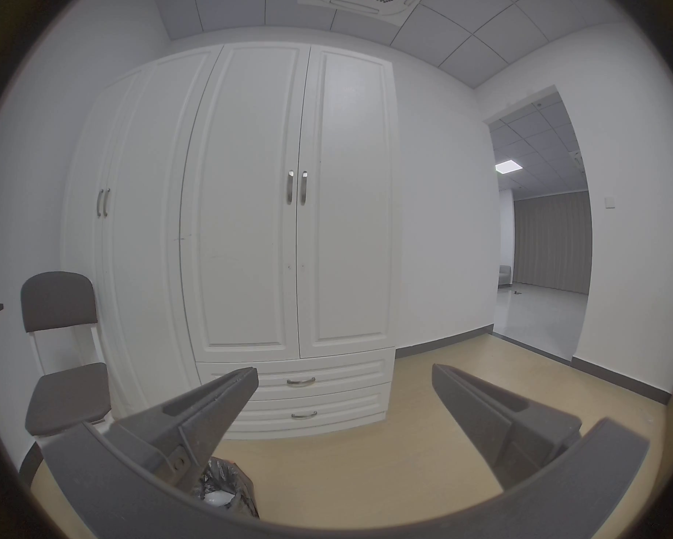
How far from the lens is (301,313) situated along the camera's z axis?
0.644 meters

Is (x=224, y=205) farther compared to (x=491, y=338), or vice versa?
(x=491, y=338)

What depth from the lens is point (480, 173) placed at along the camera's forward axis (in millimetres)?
1491

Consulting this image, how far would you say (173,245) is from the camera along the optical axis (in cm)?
51.4

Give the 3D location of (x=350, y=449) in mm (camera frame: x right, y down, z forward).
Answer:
(59, 786, 626)

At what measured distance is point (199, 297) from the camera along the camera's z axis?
55.2cm

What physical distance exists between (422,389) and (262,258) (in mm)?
1193

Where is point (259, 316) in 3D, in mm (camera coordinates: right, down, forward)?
(-262, 157, 609)

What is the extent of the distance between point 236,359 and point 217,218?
1.604 ft

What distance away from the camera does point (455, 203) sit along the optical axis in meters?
1.420

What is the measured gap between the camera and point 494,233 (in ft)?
5.239

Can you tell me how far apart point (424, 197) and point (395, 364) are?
1.313 metres

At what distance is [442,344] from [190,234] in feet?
6.365

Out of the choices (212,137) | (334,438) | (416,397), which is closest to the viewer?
(212,137)

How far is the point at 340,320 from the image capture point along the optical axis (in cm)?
67.9

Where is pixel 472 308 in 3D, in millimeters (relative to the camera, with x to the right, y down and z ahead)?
(1334, 381, 1591)

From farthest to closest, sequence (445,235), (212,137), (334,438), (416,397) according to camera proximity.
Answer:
(445,235)
(416,397)
(334,438)
(212,137)

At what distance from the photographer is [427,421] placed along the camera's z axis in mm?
744

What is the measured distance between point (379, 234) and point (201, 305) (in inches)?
26.67

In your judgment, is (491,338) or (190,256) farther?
(491,338)

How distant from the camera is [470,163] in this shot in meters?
1.444

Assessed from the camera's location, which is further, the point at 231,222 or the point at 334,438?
the point at 334,438

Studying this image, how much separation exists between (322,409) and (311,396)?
0.322 feet
